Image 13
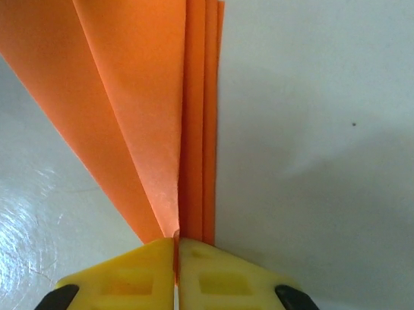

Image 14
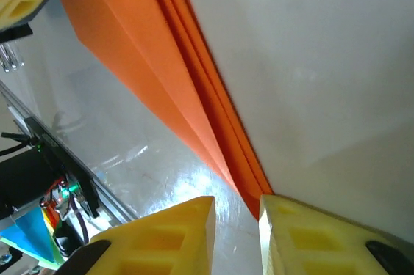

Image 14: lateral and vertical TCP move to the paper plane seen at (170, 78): Left by 0.024 meters; up by 0.036 meters
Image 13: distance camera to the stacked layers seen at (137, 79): 0.081 meters
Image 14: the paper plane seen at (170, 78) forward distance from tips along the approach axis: 0.025 meters
